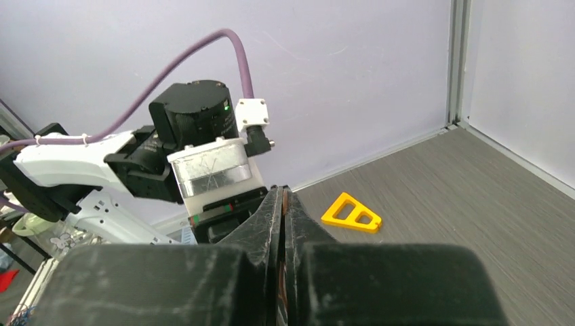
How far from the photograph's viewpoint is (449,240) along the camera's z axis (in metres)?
0.572

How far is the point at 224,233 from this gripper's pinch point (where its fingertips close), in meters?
0.068

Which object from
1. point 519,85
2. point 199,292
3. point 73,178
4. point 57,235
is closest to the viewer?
point 199,292

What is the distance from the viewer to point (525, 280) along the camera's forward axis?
1.583 feet

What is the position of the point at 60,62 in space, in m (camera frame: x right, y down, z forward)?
(-0.460, -0.204, 0.583)

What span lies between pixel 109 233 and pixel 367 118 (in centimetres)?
66.5

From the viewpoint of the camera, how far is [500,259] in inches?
20.40

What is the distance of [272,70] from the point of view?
2.258 ft

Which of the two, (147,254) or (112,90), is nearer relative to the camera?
(147,254)

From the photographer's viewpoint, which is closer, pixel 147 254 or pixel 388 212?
pixel 147 254

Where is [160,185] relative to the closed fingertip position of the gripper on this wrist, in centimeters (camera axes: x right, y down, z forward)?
(-12.6, 0.4, 14.3)

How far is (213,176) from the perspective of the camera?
0.175 meters

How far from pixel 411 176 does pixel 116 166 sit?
0.646 metres

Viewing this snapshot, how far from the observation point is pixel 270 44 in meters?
0.655

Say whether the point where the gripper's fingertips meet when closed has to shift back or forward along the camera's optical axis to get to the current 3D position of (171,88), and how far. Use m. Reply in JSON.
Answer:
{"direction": "forward", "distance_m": 0.108}

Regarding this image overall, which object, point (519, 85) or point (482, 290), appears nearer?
point (482, 290)

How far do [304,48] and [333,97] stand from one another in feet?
0.495

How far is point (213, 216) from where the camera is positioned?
0.205 metres

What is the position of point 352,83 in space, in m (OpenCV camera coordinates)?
(0.162, -0.205, 0.752)

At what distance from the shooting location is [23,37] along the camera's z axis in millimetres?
548

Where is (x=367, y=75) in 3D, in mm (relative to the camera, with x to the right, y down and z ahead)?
(200, -225, 749)

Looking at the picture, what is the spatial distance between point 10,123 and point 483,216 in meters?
0.994

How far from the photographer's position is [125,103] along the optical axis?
25.80 inches

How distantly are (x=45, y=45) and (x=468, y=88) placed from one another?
98.1cm

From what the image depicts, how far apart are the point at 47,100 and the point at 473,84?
1.010 metres

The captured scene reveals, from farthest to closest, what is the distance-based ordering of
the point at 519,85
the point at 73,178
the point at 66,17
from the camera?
the point at 519,85
the point at 66,17
the point at 73,178

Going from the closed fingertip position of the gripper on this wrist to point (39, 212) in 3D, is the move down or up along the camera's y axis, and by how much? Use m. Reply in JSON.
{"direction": "down", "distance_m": 0.052}
